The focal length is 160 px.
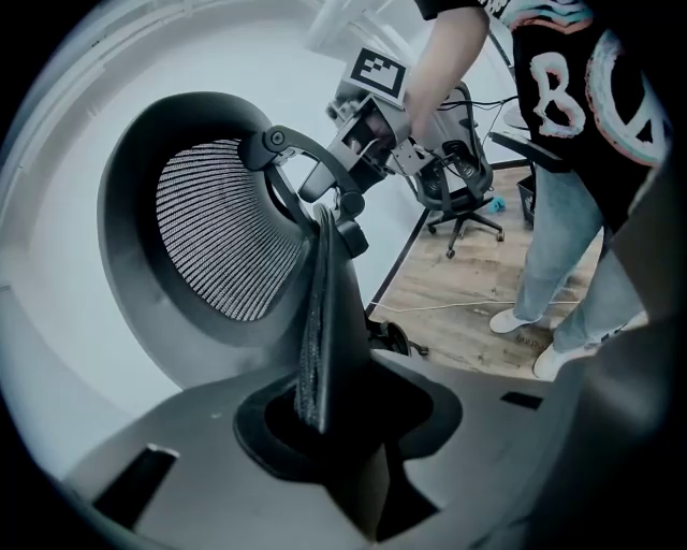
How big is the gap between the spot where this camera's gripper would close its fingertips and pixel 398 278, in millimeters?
1279

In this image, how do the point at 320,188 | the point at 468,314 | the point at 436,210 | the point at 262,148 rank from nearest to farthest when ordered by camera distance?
the point at 262,148 < the point at 320,188 < the point at 468,314 < the point at 436,210

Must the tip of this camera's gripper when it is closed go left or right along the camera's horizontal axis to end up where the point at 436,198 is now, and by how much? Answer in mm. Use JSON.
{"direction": "right", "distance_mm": 559}

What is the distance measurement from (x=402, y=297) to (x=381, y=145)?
113.3 centimetres

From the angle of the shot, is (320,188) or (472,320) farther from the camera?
(472,320)

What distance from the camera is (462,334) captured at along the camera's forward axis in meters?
0.742

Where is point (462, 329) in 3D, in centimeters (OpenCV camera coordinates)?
(66.4, 31.0, 75.8)

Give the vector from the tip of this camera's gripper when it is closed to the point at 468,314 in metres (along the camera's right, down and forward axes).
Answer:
(0.711, 0.179, 0.668)

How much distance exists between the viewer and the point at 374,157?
0.652ft

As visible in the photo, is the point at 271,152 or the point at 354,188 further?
the point at 354,188

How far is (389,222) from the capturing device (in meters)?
1.273

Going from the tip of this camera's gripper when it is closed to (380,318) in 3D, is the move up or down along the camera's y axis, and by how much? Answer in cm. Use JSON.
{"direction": "down", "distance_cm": 28.8}

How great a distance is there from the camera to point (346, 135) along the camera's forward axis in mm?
146

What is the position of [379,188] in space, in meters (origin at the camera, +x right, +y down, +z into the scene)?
(0.293, -0.685, 1.198)

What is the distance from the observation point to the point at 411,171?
0.181m

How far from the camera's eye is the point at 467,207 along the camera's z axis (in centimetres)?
78.1

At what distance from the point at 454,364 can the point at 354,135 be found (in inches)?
39.43

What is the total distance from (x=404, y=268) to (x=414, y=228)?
419 millimetres

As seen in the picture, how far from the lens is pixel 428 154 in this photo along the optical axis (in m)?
0.172

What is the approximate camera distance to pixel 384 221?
125.1 centimetres

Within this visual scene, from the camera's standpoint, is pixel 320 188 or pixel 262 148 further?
pixel 320 188

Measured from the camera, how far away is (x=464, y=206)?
0.780m

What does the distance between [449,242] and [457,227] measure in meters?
0.137

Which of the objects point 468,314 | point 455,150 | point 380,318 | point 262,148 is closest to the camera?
point 262,148

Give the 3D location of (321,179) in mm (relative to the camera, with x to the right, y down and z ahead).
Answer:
(-26, -115, 181)

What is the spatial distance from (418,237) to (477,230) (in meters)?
0.522

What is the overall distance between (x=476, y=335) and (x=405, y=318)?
0.461 m
